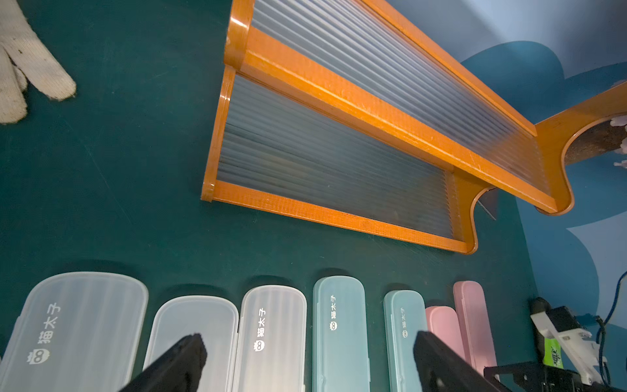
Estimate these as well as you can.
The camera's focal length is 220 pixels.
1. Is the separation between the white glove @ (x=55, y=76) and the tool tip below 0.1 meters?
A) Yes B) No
B
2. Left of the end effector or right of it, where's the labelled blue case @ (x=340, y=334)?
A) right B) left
A
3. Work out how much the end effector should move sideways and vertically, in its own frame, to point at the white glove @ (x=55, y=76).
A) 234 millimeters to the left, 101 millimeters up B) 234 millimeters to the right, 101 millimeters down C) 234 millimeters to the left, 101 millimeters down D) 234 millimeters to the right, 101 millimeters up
A
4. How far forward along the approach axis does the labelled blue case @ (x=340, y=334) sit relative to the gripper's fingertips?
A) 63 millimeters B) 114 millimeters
B
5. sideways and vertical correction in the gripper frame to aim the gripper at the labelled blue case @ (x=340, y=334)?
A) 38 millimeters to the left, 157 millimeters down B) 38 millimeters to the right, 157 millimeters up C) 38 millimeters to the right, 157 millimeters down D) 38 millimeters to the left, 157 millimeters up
C
